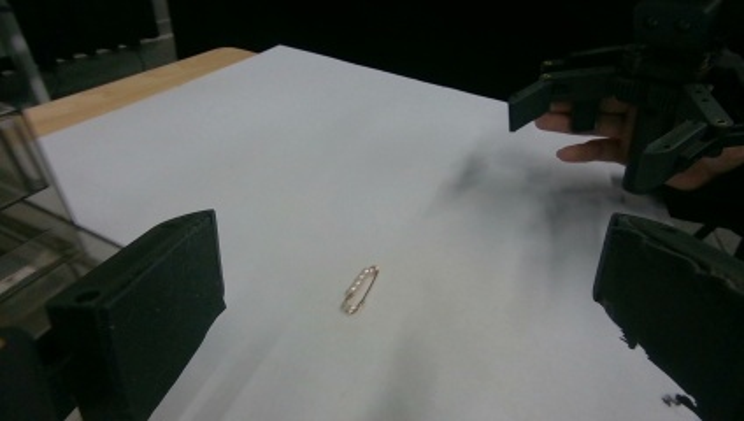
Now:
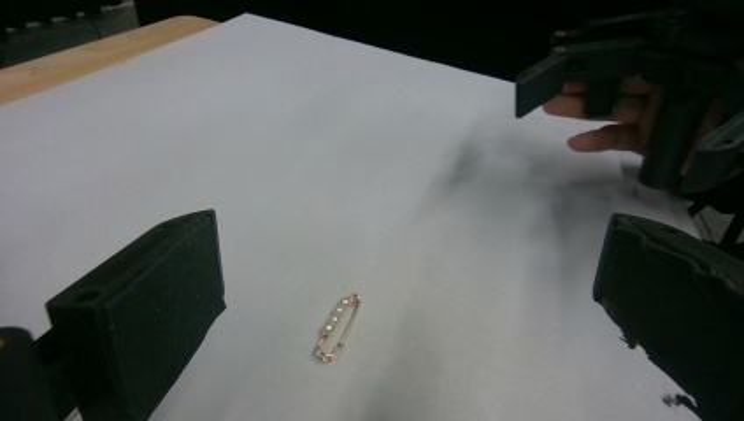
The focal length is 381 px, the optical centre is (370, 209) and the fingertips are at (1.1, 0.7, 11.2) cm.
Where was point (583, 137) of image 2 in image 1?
[570, 149]
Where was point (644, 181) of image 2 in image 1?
[627, 188]
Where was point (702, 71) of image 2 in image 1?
[661, 89]
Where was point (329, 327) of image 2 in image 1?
[353, 288]
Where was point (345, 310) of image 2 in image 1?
[366, 278]
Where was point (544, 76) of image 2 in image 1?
[533, 97]
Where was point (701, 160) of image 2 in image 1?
[646, 162]
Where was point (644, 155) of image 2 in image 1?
[626, 165]
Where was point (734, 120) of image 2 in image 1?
[674, 130]
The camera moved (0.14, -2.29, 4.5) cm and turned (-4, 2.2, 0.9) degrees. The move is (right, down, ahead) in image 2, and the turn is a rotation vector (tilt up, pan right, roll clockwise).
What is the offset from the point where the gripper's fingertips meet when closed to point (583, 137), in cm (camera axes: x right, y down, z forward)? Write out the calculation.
Match in image 1: (570, 149)
Lens distortion: small
Without the rotation = (570, 149) rotated by (4, -2.2, -0.9) degrees = (553, 120)
Parallax in x = 553 - 583 = -30 px
Pixels from centre = 553 - 370 = 183 px
Depth = (focal length * move right - pixels from centre * move ahead) / parallax = (381 * 0.14 - 183 * 4.5) / (-30) = (53.34 - 823.5) / (-30) = -770.16 / (-30) = 25.7 cm
Right of the camera = (x - centre x) * depth / focal length = (583 - 370) * 25.7 / 381 = 14.4 cm
Down from the camera = (y - centre y) * depth / focal length = (137 - 209) * 25.7 / 381 = -4.9 cm
Offset = (right, down, depth) - fingertips = (14.4, -4.9, 25.7) - (1.1, 0.7, 11.2) = (13.3, -5.6, 14.5) cm
Between the fingers? no
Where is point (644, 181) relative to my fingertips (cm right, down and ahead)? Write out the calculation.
Match in image 1: (627, 188)
Lens distortion: small
Without the rotation = (627, 188) rotated by (4, -2.2, -0.9) degrees = (607, 158)
Parallax in x = 607 - 644 = -37 px
Pixels from centre = 607 - 370 = 237 px
Depth = (focal length * move right - pixels from centre * move ahead) / parallax = (381 * 0.14 - 237 * 4.5) / (-37) = (53.34 - 1066.5) / (-37) = -1013.16 / (-37) = 27.4 cm
Right of the camera: about 20.0 cm
Down from the camera: about -2.1 cm
Offset = (right, down, depth) - fingertips = (20.0, -2.1, 27.4) - (1.1, 0.7, 11.2) = (18.9, -2.8, 16.2) cm
Between the fingers? no
